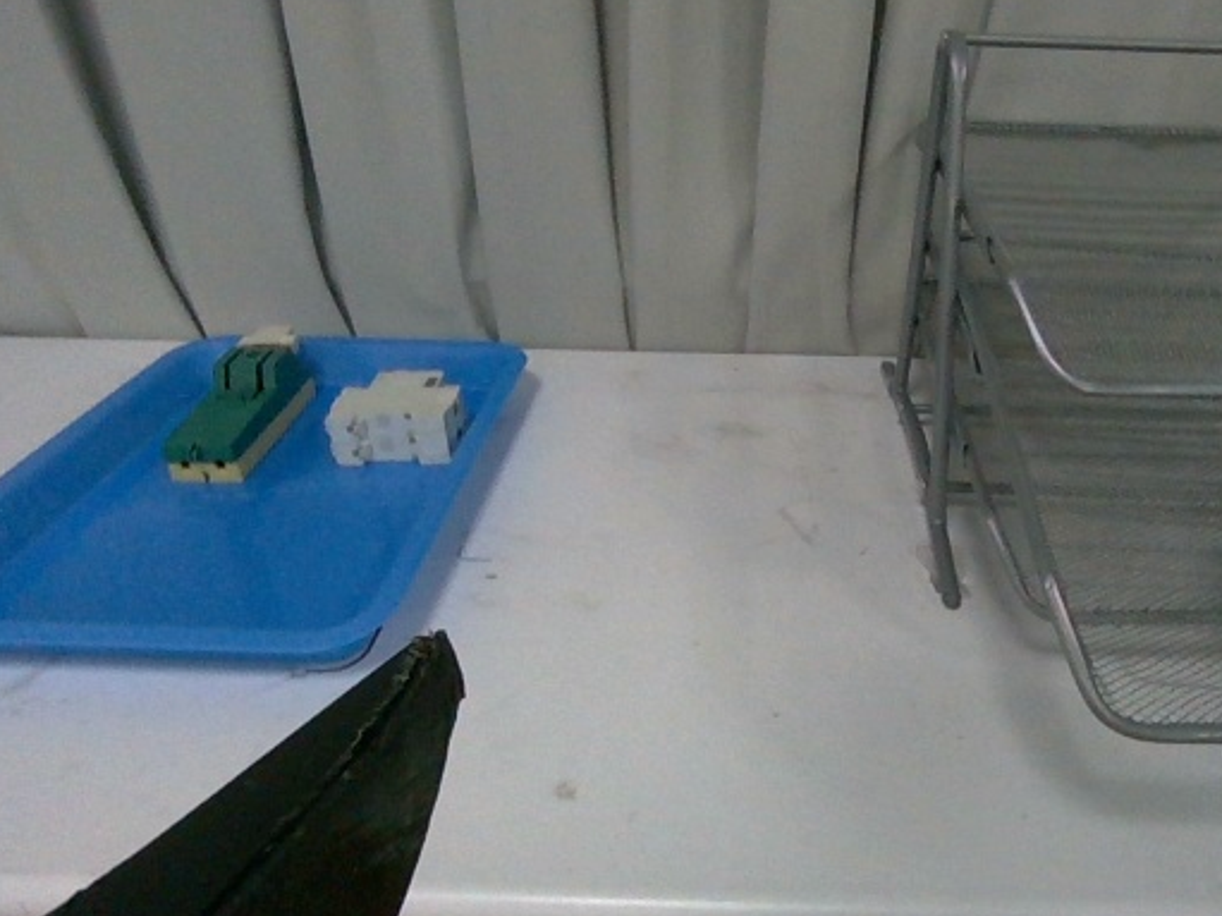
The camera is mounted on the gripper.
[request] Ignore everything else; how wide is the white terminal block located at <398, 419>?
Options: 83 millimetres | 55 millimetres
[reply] 83 millimetres
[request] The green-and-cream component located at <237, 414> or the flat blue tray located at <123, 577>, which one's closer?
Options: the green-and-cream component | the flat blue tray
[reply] the flat blue tray
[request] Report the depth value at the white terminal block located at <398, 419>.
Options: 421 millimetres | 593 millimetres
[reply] 593 millimetres
